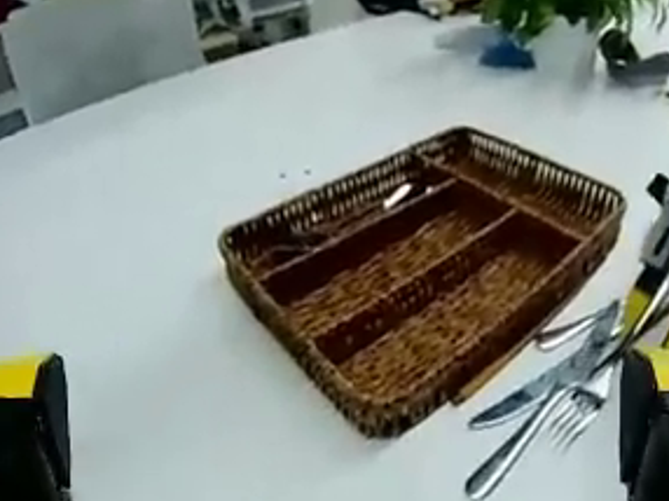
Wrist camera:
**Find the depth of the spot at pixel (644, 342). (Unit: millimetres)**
Roughly 368 millimetres.

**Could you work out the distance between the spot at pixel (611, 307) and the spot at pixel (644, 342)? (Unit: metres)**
~0.051 metres

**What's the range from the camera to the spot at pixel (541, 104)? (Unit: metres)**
Somewhere near 0.755 metres.

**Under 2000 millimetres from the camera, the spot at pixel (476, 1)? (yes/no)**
yes

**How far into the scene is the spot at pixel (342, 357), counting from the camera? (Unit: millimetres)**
401 millimetres from the camera.

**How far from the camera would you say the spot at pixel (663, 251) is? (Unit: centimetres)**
Somewhere near 32.1 centimetres.

